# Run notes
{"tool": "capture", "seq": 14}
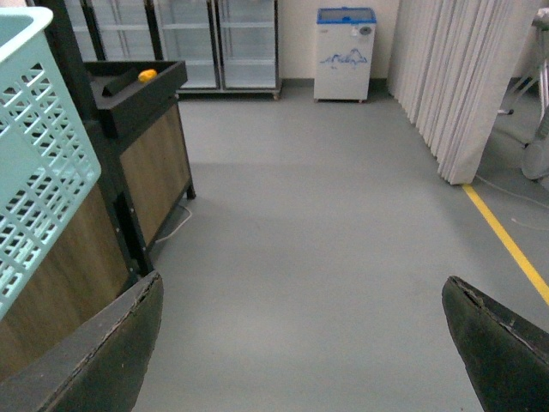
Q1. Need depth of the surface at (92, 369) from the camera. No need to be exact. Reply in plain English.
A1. 0.07 meters.

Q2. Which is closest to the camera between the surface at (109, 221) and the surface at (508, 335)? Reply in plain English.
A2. That's the surface at (508, 335).

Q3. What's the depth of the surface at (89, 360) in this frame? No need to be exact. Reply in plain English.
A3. The camera is 0.07 meters from the surface at (89, 360).

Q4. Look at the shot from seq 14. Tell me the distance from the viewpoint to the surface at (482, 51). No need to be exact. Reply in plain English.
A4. Somewhere near 1.07 meters.

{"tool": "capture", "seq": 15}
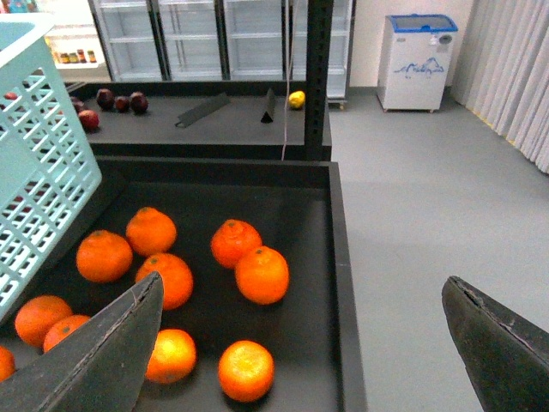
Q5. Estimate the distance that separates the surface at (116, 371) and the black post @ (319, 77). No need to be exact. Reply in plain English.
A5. The distance is about 0.80 meters.

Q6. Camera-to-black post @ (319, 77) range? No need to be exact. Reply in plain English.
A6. Its depth is about 0.79 meters.

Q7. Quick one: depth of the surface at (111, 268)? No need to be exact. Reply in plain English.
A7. Maybe 0.56 meters.

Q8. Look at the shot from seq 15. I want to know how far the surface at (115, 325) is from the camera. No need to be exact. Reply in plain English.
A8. Its depth is about 0.07 meters.

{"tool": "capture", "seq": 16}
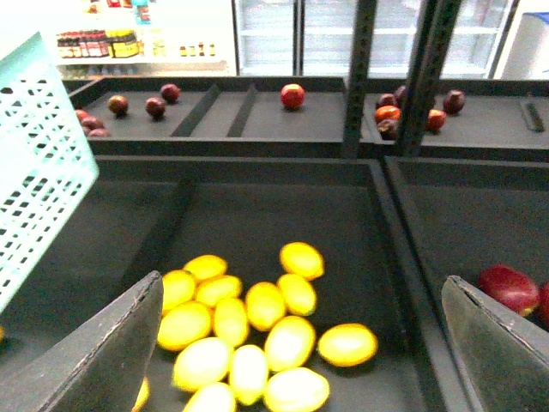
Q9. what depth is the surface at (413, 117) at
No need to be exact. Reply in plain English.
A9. About 0.84 meters from the camera.

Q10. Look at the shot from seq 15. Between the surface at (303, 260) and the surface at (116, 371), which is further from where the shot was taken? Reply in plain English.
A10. The surface at (303, 260) lies farther out.

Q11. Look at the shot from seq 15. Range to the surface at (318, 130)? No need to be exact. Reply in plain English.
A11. The depth is 0.85 meters.

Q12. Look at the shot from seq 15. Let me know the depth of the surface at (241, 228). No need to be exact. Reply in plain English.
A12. The depth is 0.64 meters.

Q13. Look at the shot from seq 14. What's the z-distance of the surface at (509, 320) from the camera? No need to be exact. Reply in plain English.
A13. The camera is 0.08 meters from the surface at (509, 320).

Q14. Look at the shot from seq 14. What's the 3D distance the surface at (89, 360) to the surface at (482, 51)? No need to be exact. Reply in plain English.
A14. roughly 1.33 meters

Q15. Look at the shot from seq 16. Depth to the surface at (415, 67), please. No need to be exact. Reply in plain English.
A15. About 0.80 meters.

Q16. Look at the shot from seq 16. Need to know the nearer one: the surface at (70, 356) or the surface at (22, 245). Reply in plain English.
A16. the surface at (70, 356)

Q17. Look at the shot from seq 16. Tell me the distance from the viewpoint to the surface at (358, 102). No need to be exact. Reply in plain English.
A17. Somewhere near 0.84 meters.

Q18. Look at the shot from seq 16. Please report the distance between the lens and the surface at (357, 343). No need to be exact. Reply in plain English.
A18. I'd say 0.49 meters.

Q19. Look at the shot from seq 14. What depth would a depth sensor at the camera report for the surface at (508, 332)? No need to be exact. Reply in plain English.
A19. Roughly 0.07 meters from the viewpoint.

